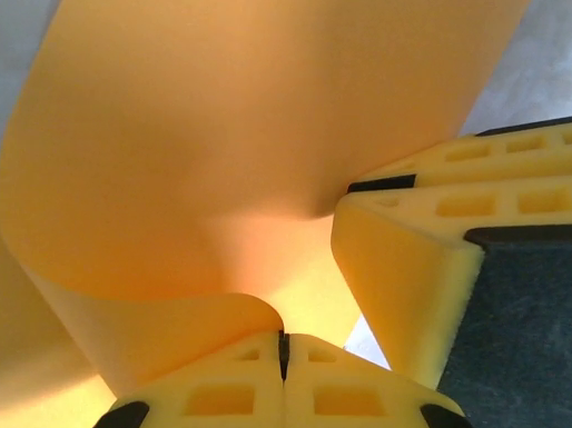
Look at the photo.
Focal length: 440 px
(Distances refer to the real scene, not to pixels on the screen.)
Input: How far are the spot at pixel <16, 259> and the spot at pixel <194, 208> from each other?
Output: 3.2 cm
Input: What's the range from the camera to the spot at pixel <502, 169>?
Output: 8.9 cm
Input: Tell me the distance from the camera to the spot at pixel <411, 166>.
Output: 10.4 cm
